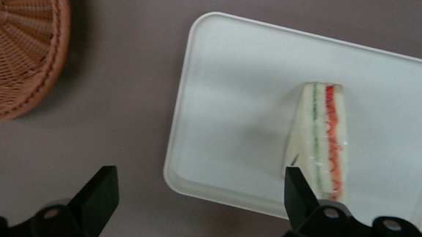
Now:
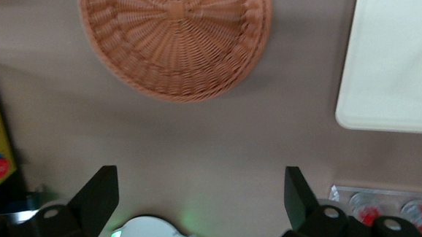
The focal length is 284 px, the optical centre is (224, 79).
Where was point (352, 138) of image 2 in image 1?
[187, 207]
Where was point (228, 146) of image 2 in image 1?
[41, 190]
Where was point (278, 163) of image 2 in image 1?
hidden
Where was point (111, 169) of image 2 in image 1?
on the gripper
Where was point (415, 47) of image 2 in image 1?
[259, 106]
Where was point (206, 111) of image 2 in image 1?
[15, 140]
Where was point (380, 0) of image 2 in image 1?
[218, 42]
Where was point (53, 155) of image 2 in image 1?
out of view
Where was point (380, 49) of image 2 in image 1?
[219, 101]
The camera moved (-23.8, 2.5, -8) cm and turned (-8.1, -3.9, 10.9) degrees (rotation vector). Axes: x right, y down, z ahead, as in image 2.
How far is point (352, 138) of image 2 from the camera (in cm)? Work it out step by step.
Same point in image 1: (187, 207)
Lens distortion: small
With the camera's turn undone = (187, 207) rotated by (8.1, 3.9, -10.9) degrees = (228, 164)
Shift in x = 228 - 352 = -124 px
Pixels from centre = 228 - 224 = 4 px
Depth = (focal length * move right - pixels from centre * move ahead) / shift = (284 * (-23.8) - 4 * (-8)) / (-124) = (-6759.2 - (-32)) / (-124) = -6727.2 / (-124) = 54.3 cm
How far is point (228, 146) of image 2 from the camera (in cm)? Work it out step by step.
Same point in image 1: (41, 190)
Lens distortion: small
With the camera's turn undone = (41, 190) rotated by (8.1, 3.9, -10.9) degrees = (93, 170)
Shift in x = 93 - 228 = -135 px
Pixels from centre = 93 - 224 = -131 px
Depth = (focal length * move right - pixels from centre * move ahead) / shift = (284 * (-23.8) - (-131) * (-8)) / (-135) = (-6759.2 - 1048) / (-135) = -7807.2 / (-135) = 57.8 cm
